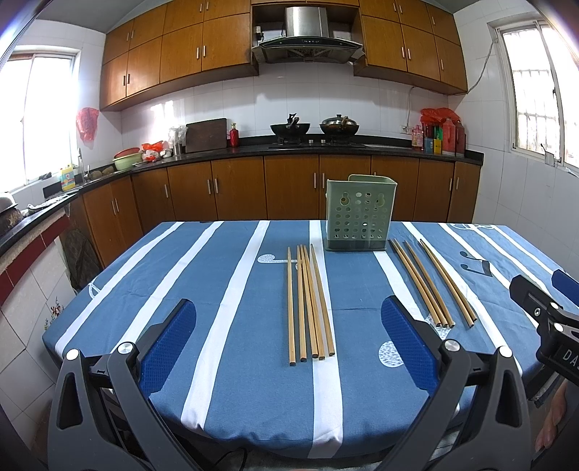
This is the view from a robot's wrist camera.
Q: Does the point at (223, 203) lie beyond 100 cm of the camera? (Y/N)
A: Y.
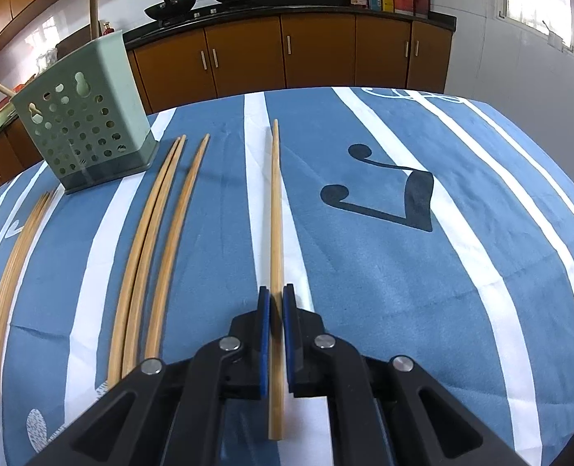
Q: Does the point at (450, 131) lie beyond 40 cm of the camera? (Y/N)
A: N.
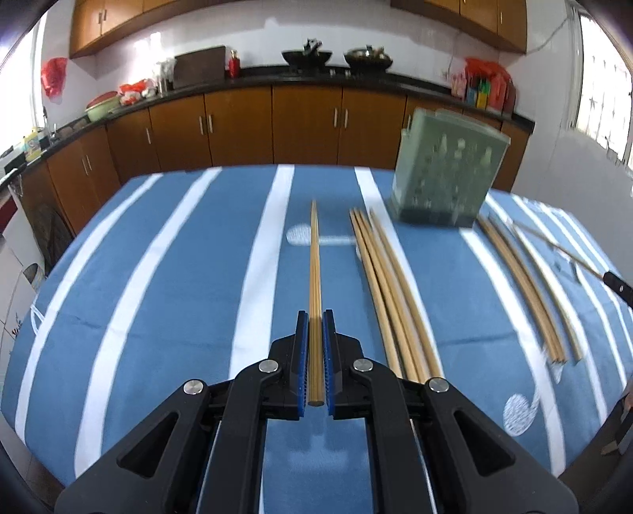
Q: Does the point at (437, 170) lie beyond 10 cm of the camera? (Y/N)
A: Y.
